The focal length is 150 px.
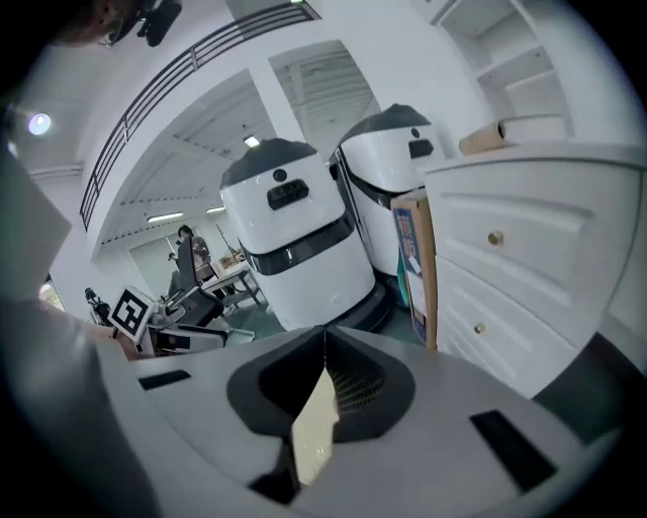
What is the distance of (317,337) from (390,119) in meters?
0.859

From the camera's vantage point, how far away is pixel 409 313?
2.675 feet

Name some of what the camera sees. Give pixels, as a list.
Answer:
- stool (315, 426)

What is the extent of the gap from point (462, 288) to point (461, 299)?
0.126ft

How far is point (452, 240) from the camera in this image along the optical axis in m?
0.296

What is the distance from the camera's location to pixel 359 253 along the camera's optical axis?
747 millimetres

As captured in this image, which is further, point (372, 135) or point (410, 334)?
point (410, 334)

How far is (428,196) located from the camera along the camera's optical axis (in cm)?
32.5

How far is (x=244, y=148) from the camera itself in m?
2.895

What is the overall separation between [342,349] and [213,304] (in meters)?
1.231

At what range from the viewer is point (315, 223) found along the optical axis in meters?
0.625

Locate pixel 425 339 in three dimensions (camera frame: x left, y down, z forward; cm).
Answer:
(-47.0, 40.3, 58.9)

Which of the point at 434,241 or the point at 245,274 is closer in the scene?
the point at 434,241

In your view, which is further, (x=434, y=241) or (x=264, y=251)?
(x=264, y=251)

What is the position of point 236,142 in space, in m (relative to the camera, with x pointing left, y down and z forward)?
(1.893, -2.374, 2.532)

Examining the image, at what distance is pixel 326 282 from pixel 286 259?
20.3 centimetres

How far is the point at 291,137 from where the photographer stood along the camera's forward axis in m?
1.236

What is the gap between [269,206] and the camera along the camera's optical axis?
558mm
